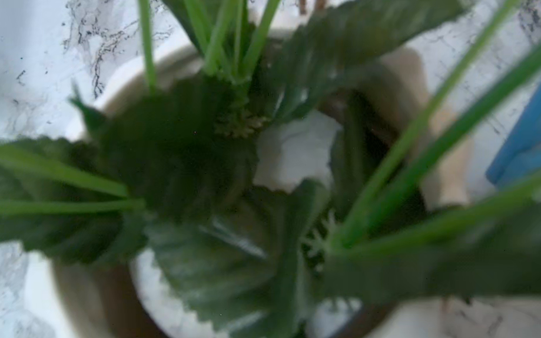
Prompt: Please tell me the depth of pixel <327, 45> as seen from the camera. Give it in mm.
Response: 80

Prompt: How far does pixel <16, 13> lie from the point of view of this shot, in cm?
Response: 25.2

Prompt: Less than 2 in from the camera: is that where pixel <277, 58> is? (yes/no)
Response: No

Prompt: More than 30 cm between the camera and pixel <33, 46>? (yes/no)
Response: No

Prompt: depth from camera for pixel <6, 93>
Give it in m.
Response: 0.214

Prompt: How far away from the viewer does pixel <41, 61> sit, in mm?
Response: 223

